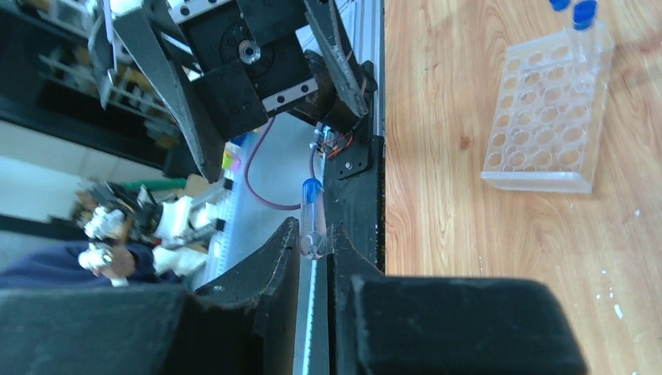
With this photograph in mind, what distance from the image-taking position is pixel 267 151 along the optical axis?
2.535 feet

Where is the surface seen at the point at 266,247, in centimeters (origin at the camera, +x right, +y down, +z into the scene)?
(-1.9, 2.0, 10.7)

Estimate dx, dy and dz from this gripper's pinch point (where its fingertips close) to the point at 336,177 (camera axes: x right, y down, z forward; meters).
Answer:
(0.019, -0.030, 0.378)

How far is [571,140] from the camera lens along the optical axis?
0.26 m

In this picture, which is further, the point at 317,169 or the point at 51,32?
the point at 51,32

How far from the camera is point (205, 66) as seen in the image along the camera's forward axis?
23.9 cm

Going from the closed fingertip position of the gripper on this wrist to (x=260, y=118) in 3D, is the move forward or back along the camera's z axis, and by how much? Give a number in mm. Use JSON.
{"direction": "forward", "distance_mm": 100}

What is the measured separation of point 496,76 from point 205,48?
0.977 ft

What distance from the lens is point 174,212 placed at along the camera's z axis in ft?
3.40

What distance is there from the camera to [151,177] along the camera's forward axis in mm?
4224

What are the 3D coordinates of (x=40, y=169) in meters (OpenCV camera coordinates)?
(-3.127, -0.171, 3.616)

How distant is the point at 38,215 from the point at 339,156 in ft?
14.70

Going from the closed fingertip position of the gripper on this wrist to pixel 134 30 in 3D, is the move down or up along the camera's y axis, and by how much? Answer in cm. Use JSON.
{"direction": "up", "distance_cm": 11.2}

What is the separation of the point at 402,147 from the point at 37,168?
4535 millimetres

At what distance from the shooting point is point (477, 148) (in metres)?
0.35

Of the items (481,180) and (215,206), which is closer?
(481,180)

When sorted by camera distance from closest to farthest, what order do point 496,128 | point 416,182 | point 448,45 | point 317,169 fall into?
point 496,128 < point 416,182 < point 448,45 < point 317,169

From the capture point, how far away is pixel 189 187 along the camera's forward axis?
2602 mm

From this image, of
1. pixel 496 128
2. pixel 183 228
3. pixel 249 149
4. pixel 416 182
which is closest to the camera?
pixel 496 128

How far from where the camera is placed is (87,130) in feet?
12.69

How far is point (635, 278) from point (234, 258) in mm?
666

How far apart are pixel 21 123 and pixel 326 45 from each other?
460.7 cm

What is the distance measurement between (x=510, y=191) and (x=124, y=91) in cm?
521.7

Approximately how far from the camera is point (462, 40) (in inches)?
16.36

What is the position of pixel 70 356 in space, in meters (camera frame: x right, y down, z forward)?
(-0.023, 0.015, 0.030)

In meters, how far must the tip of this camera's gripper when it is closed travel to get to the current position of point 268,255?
0.05

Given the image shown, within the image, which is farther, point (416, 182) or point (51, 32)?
point (51, 32)
